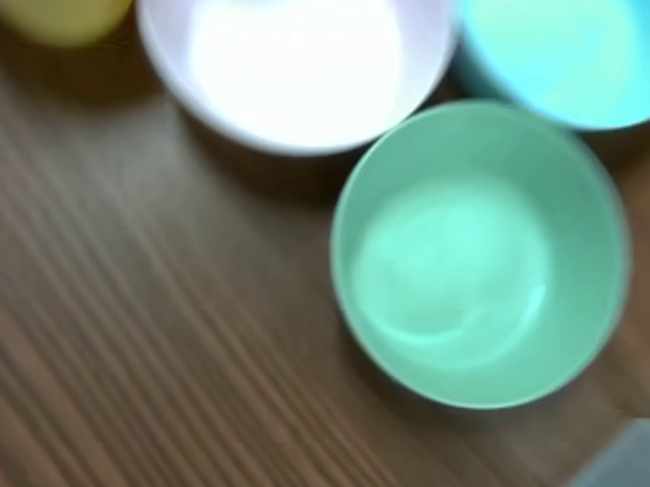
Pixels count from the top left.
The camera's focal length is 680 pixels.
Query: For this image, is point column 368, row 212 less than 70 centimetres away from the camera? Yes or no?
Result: yes
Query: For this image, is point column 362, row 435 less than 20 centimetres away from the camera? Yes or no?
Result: no
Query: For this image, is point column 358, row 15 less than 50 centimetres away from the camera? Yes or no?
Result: yes
